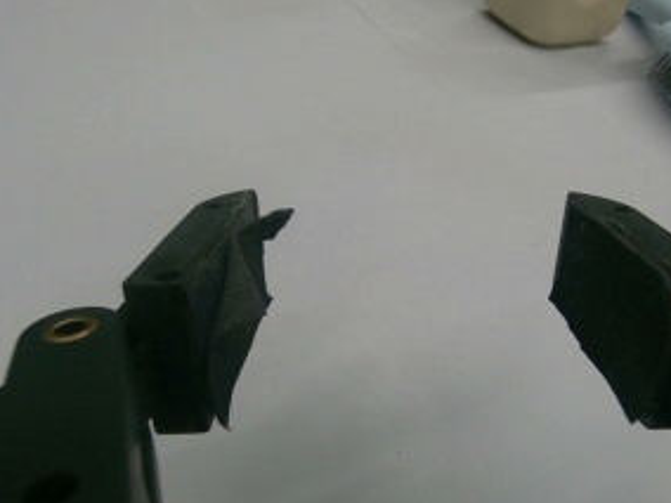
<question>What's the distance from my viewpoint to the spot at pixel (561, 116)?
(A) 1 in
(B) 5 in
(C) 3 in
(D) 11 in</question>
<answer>(D) 11 in</answer>
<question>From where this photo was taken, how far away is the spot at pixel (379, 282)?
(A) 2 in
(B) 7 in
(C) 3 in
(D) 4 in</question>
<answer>(B) 7 in</answer>
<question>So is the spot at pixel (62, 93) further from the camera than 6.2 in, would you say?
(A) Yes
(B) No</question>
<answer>(A) Yes</answer>
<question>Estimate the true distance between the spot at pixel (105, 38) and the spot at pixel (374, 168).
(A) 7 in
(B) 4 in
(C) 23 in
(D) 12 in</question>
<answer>(A) 7 in</answer>
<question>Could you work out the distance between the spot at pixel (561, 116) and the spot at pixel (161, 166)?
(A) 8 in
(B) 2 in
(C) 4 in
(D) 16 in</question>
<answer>(A) 8 in</answer>
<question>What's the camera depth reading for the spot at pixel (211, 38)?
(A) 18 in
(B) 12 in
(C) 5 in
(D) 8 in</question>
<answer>(B) 12 in</answer>
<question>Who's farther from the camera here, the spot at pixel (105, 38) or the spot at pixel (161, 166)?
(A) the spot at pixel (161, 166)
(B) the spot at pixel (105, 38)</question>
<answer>(B) the spot at pixel (105, 38)</answer>
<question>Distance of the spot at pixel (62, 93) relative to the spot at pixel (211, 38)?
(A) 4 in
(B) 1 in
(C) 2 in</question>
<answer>(A) 4 in</answer>
